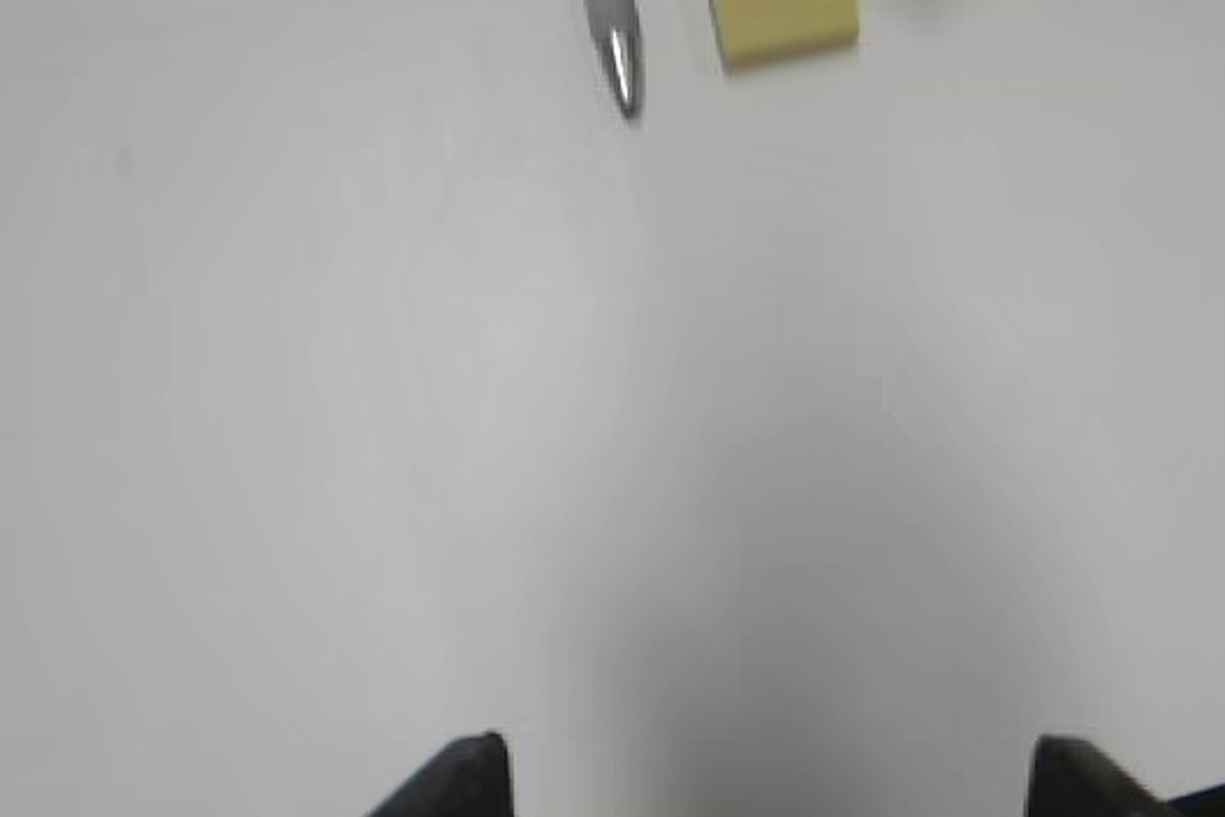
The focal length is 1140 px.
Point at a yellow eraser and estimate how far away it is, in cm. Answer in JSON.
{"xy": [779, 35], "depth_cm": 25.0}
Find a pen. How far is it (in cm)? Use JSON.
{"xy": [626, 79], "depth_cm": 25.4}
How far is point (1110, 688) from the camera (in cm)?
27.2
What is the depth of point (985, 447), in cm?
26.7
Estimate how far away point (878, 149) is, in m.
0.262
